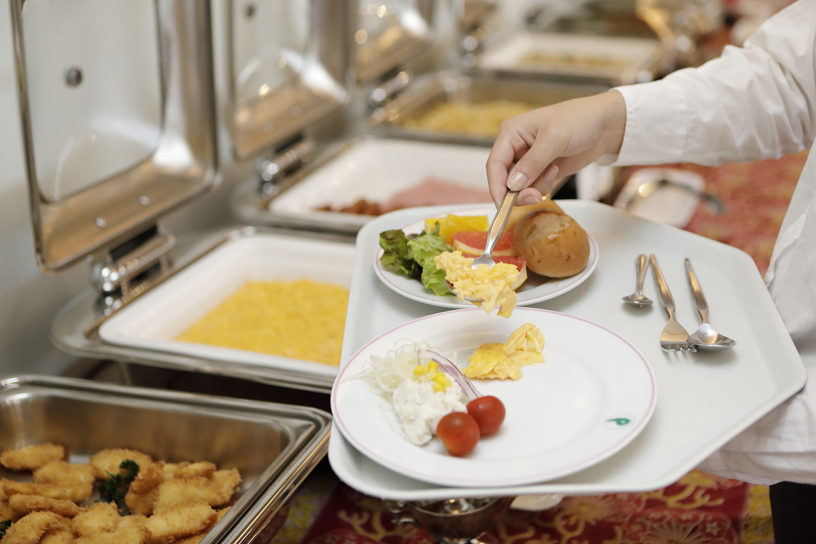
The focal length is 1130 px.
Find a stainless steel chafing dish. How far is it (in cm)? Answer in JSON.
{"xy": [470, 95], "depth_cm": 212.7}
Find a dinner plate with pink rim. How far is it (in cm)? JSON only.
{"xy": [536, 403], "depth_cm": 85.5}
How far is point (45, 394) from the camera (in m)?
1.137
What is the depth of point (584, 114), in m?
1.025
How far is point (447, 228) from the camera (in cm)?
104.3
